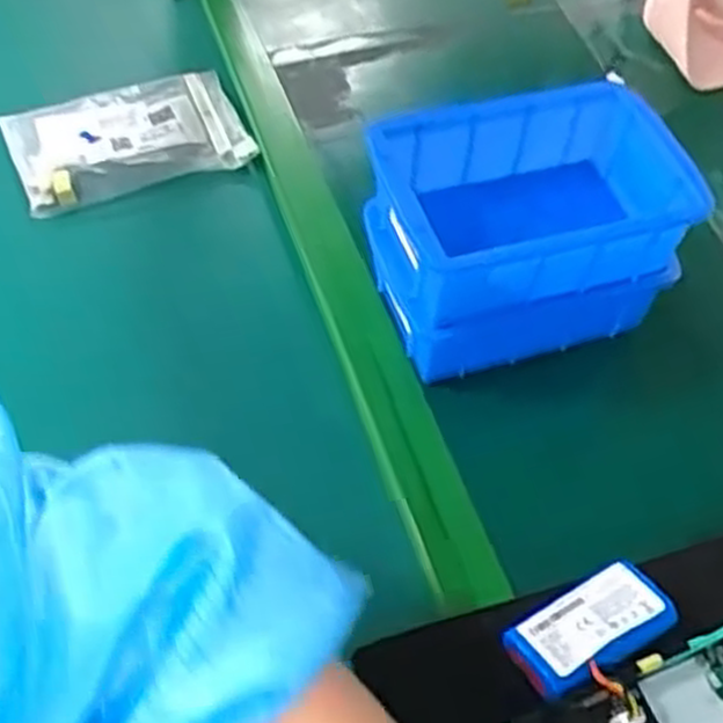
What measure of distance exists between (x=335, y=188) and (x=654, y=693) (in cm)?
38.3

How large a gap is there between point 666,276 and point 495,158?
10.6 centimetres

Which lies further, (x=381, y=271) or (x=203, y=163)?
(x=203, y=163)

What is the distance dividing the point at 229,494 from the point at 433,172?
0.791ft

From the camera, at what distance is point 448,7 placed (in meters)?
0.64

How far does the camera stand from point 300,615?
28.9 centimetres

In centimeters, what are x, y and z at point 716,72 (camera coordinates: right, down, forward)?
(23.5, -19.1, 61.4)

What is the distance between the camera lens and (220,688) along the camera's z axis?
0.27 m

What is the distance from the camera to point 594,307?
1.540ft

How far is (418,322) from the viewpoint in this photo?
448 mm

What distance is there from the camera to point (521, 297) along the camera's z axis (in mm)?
439

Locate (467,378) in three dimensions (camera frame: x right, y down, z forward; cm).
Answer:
(5.5, 0.9, 48.3)

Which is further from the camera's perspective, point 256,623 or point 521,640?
point 521,640

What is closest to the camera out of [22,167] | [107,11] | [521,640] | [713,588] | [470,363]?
[521,640]

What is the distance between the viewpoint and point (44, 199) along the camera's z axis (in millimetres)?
539

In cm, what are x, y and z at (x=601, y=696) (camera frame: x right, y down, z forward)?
(9.7, 13.6, 37.6)

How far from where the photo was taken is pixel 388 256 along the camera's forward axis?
47.4 centimetres

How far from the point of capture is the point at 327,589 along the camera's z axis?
29.9 centimetres

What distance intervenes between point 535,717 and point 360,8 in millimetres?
488

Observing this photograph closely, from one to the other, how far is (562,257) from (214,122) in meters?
0.27

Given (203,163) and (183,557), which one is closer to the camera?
(183,557)

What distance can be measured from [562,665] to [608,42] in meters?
0.44

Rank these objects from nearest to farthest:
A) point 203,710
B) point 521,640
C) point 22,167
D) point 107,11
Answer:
point 203,710, point 521,640, point 22,167, point 107,11
